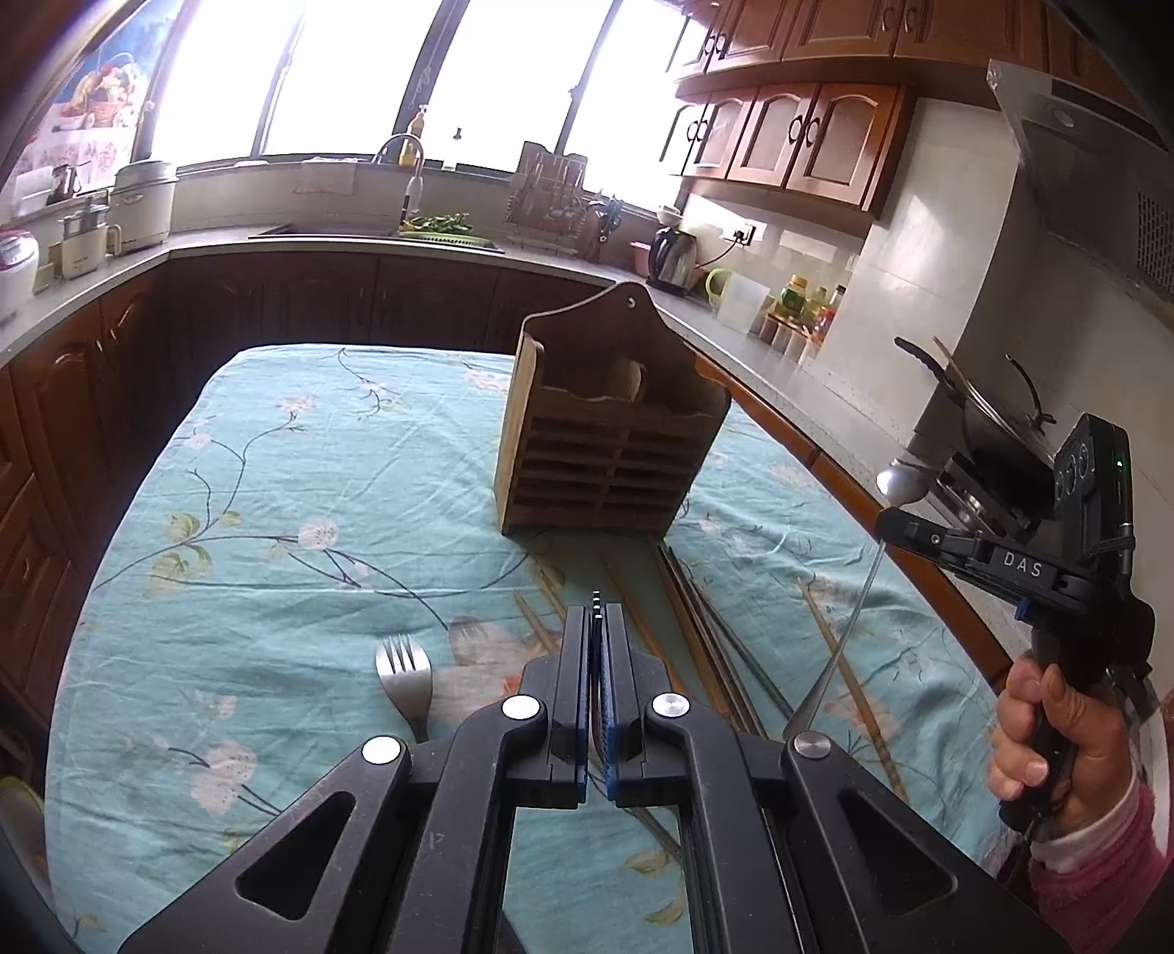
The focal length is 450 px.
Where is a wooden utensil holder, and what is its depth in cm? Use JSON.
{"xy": [610, 434], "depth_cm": 30.5}
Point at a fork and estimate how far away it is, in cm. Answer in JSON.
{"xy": [404, 676], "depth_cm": 20.3}
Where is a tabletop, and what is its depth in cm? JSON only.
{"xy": [294, 470], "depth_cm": 30.6}
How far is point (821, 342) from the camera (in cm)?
101.6
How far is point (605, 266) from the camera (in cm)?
155.1
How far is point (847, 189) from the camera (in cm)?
78.6
